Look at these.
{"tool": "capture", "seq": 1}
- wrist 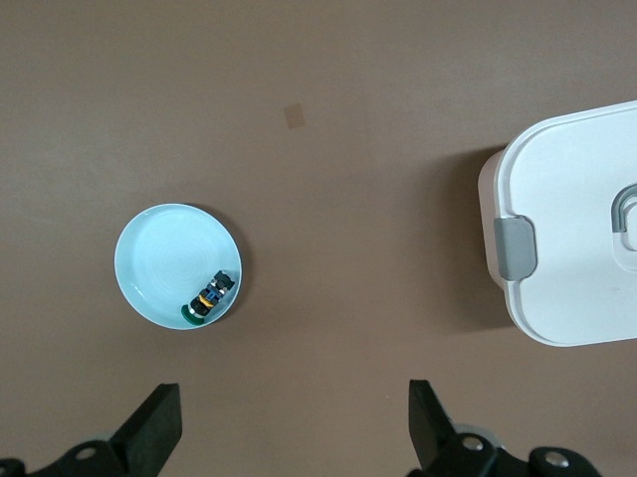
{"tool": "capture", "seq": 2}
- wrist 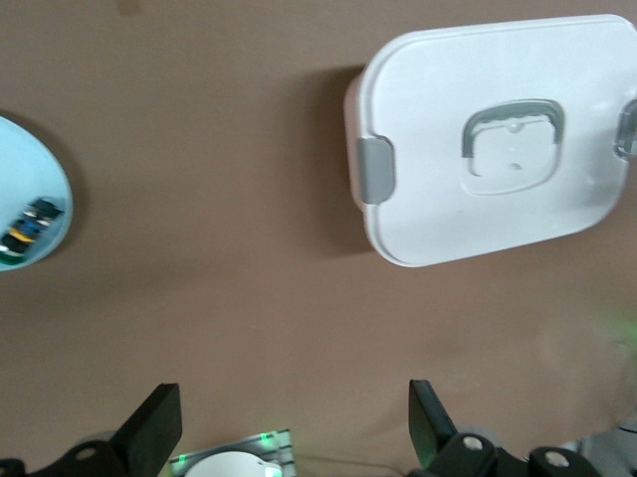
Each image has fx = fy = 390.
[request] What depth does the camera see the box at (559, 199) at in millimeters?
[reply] 450
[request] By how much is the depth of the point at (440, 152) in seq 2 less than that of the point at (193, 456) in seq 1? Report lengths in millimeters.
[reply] 237
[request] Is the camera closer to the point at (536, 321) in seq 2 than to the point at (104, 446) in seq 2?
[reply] No.
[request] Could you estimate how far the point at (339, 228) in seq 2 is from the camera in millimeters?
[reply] 561
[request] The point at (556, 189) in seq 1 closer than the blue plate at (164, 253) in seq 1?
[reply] Yes.
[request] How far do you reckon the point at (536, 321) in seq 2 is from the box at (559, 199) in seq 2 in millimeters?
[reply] 367
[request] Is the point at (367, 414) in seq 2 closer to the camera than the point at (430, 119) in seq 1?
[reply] No.
